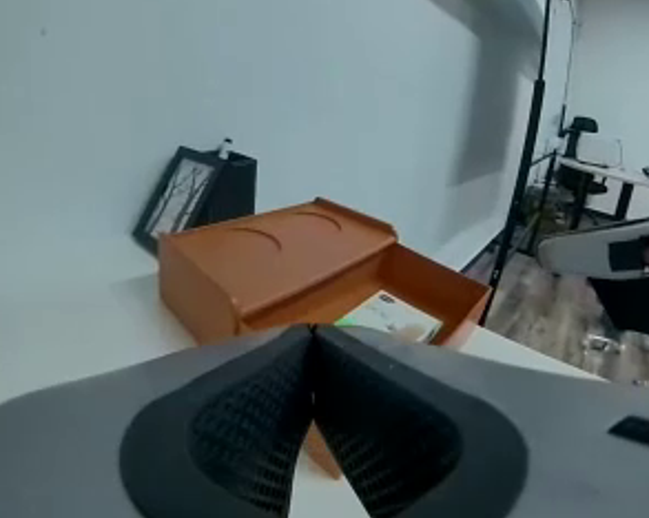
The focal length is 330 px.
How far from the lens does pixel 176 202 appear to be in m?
0.452

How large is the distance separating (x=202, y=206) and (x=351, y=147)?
0.512m

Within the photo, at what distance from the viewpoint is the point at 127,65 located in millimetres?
374

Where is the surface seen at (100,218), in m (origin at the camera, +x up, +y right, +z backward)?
(0.047, -0.338, -0.449)

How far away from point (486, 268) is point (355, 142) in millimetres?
2070

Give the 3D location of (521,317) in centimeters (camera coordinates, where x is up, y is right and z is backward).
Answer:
(-40.3, 119.2, -194.4)

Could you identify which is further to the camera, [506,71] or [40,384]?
[506,71]

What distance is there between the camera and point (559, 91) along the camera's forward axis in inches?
63.32

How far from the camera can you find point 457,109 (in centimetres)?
126.5

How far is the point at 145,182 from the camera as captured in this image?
0.475 meters

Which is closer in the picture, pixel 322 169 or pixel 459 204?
pixel 322 169

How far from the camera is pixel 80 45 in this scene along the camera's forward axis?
1.040 feet

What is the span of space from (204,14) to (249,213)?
337 millimetres

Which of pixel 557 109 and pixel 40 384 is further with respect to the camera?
pixel 557 109

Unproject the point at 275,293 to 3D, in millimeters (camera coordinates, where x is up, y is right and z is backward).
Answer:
(-31, -42, -296)

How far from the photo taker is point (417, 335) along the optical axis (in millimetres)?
333

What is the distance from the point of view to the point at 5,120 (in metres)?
0.296

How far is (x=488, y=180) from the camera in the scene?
203.1 centimetres

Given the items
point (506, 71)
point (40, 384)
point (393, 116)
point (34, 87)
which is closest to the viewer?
point (40, 384)

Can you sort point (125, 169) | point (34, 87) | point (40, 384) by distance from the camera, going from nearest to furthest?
point (40, 384), point (34, 87), point (125, 169)

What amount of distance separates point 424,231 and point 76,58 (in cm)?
136.5

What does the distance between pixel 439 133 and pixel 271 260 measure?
1122mm

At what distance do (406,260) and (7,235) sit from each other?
1.769 ft
